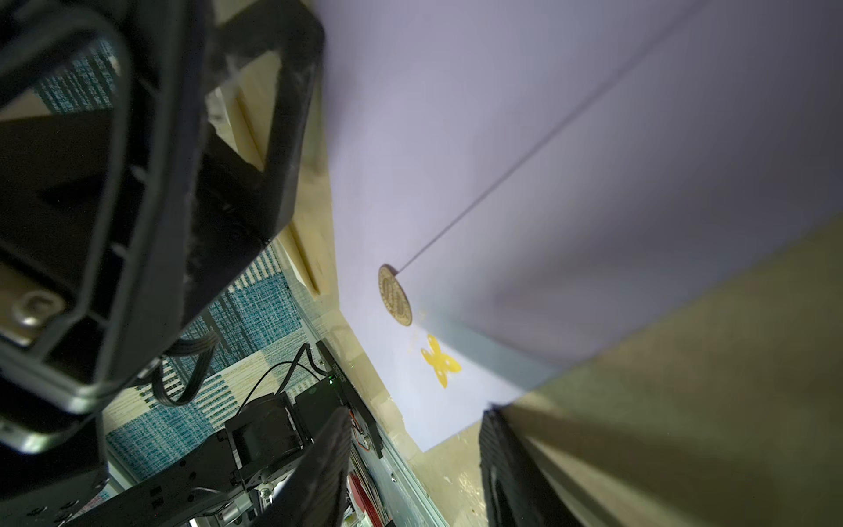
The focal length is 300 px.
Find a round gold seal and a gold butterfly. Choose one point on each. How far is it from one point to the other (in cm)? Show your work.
Round gold seal: pixel (393, 295), depth ≈ 12.9 cm
Gold butterfly: pixel (443, 363), depth ≈ 11.4 cm
Offset across the image ≈ 3.1 cm
Depth offset = 12.9 − 11.4 = 1.5 cm
Distance = √(offset across the image² + depth offset²) = √(3.1² + 1.5²) = 3.4 cm
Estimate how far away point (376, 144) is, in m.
0.085
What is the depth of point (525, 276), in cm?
6.2
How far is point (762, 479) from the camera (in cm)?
4.2
